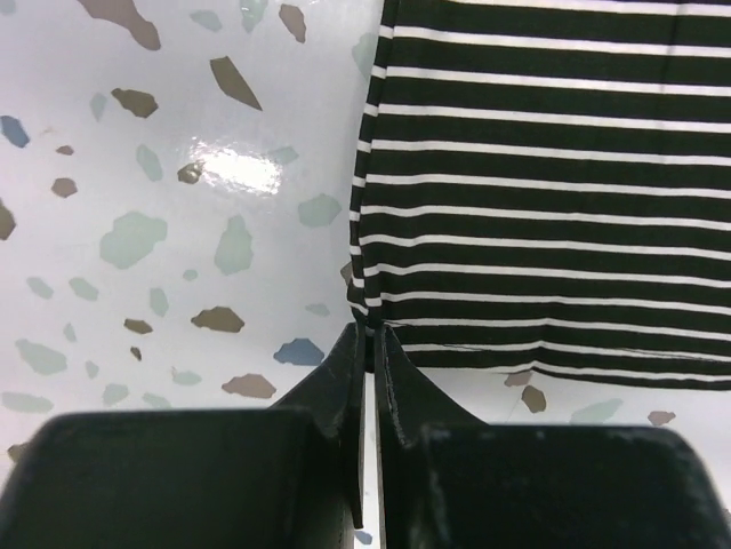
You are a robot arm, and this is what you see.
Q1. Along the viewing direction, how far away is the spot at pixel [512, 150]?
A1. ~13 cm

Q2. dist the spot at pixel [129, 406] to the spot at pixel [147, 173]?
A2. ~10 cm

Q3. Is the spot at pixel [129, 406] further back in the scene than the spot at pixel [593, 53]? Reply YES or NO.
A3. YES

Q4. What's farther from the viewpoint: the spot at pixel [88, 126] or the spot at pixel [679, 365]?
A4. The spot at pixel [679, 365]

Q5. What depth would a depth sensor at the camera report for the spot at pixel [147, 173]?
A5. ~14 cm

